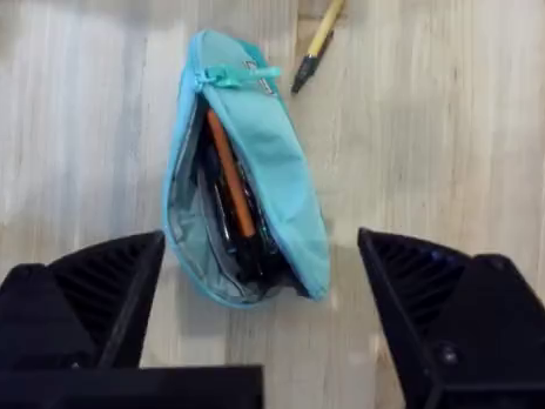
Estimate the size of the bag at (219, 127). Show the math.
Physical size ~ 20.9 cm
Opposite edges: (196, 34), (262, 300)
Size in pixels = sqrt((262 - 196)**2 + (300 - 34)**2) = 274 px
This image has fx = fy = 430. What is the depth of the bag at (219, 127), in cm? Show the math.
Depth = focal length * physical size / size in pixels = 430 * 20.9 / 274 = 32.8 cm
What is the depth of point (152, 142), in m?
0.396
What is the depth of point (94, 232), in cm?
39.6
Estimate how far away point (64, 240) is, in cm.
39.7
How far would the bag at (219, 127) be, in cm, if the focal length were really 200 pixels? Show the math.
Depth = focal length * physical size / size in pixels = 200 * 20.9 / 274 = 15.3 cm
